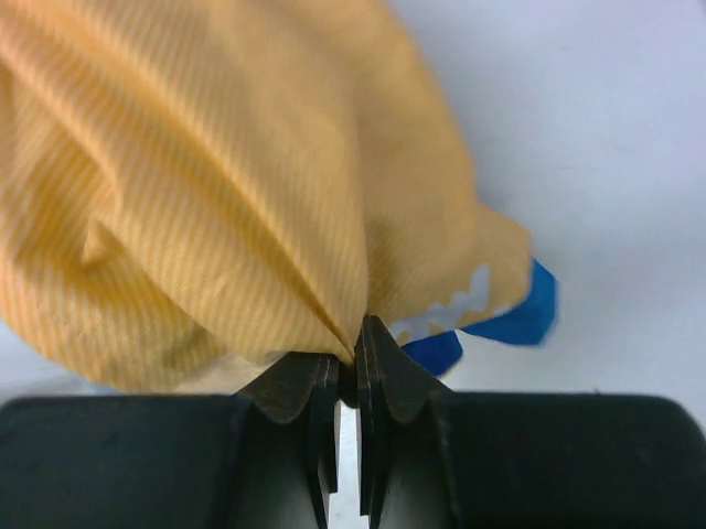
Input: What is the distance between the camera and point (628, 323)? In m, please. Reply in plain English.
Output: The depth of point (628, 323) is 0.295 meters.
Input: What's the range from the camera to point (682, 193)? In m, please. Reply in plain English.
Output: In camera coordinates, point (682, 193) has a depth of 0.289 meters.
Input: Give me the direct distance from point (591, 353) to point (634, 226). In m, please. Reply in plain English.
Output: Measured in 3D, the distance from point (591, 353) to point (634, 226) is 0.092 meters.
Input: Depth of point (634, 226) from the viewer? In m, please. Reply in plain English.
Output: The depth of point (634, 226) is 0.294 meters.
